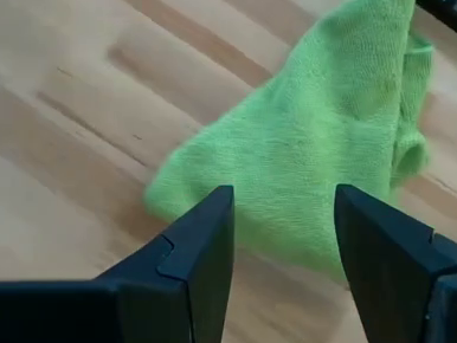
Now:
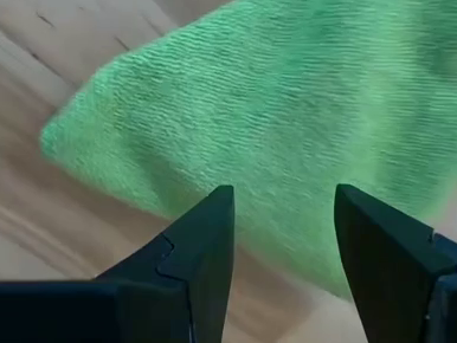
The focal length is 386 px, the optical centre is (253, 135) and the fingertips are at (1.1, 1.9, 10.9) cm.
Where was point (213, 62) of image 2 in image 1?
[230, 137]
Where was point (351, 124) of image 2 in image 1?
[312, 151]
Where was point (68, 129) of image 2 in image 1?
[157, 189]
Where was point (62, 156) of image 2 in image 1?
[154, 204]
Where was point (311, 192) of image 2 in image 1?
[302, 195]
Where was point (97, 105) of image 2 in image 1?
[173, 171]
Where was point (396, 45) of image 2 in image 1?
[324, 107]
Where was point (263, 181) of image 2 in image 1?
[272, 194]
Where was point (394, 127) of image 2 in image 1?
[338, 149]
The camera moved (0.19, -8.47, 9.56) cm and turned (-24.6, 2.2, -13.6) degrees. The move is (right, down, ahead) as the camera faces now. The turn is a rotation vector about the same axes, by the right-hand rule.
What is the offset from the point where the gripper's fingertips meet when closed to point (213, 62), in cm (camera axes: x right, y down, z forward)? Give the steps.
In image 1: (230, 137)
Lens distortion: small
Without the rotation = (230, 137) rotated by (24.6, -2.2, 13.6) degrees = (233, -46)
Disparity in y = -46 - 62 = -108 px
Pixels from centre = -46 - 135 = -181 px
Depth = (focal length · move down - pixels from centre · move ahead) / disparity = (386 · (-8.47) - (-181) · 9.56) / (-108) = (-3269.42 - (-1730.36)) / (-108) = -1539.06 / (-108) = 14.3 cm
Right of the camera = (x - centre x) · depth / focal length = (213 - 253) · 14.3 / 386 = -1.5 cm
Down from the camera = (y - centre y) · depth / focal length = (62 - 135) · 14.3 / 386 = -2.7 cm
From the fingertips = (right, down, depth) - fingertips = (-1.5, -2.7, 14.3) - (1.1, 1.9, 10.9) = (-2.6, -4.6, 3.4) cm
Between the fingers? no
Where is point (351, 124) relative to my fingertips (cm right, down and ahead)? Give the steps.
In image 1: (312, 151)
Lens distortion: small
Without the rotation = (312, 151) rotated by (24.6, -2.2, 13.6) degrees = (315, -7)
Disparity in y = -7 - 124 = -131 px
Pixels from centre = -7 - 135 = -142 px
Depth = (focal length · move down - pixels from centre · move ahead) / disparity = (386 · (-8.47) - (-142) · 9.56) / (-131) = (-3269.42 - (-1357.52)) / (-131) = -1911.9 / (-131) = 14.6 cm
Right of the camera = (x - centre x) · depth / focal length = (351 - 253) · 14.6 / 386 = 3.7 cm
Down from the camera = (y - centre y) · depth / focal length = (124 - 135) · 14.6 / 386 = -0.4 cm
From the fingertips = (right, down, depth) - fingertips = (3.7, -0.4, 14.6) - (1.1, 1.9, 10.9) = (2.6, -2.3, 3.7) cm
Between the fingers? no
